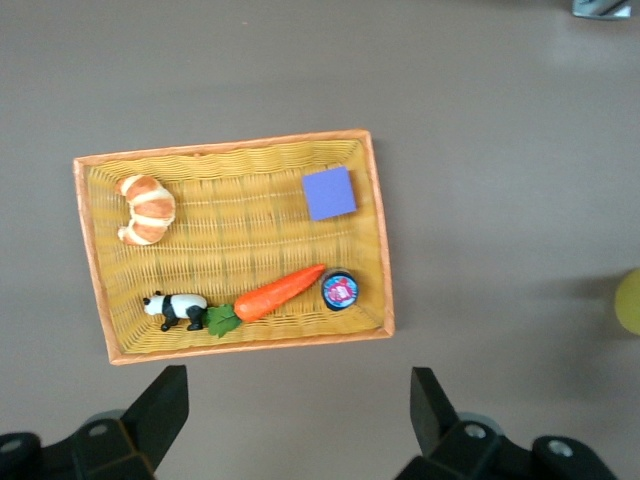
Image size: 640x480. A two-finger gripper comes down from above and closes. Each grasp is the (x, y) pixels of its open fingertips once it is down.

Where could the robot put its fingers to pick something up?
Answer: [[299, 201], [357, 187]]

